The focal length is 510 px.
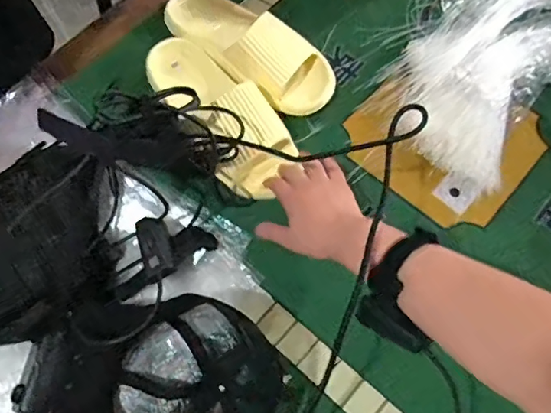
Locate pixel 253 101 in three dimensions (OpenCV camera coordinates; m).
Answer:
(-0.027, -0.130, 0.628)

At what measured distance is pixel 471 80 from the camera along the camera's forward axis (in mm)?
669

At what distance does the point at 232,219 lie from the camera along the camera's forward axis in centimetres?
62.1

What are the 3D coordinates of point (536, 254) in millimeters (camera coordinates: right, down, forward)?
(320, 59, 646)

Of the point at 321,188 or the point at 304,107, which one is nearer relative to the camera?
the point at 321,188

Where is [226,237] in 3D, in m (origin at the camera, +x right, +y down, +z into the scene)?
(-0.059, 0.037, 0.606)

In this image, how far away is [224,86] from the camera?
2.251 feet

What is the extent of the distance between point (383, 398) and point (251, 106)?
1.196 ft

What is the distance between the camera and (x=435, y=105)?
665mm

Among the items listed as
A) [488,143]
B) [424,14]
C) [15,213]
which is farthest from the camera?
[424,14]

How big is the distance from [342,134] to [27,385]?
470 mm

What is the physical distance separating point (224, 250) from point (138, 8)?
42.0 centimetres

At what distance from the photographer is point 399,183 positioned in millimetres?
654

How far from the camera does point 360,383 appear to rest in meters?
0.554

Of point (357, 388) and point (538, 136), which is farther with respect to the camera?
point (538, 136)

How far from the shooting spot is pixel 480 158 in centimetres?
65.4

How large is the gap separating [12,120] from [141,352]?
34.6cm

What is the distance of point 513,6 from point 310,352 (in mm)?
553

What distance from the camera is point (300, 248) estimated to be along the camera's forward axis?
52.7 cm

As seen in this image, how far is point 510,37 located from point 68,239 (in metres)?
0.627

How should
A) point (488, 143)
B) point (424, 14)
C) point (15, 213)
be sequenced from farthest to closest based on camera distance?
point (424, 14)
point (488, 143)
point (15, 213)

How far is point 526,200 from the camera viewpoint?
0.666 m

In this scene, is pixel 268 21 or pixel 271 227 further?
pixel 268 21
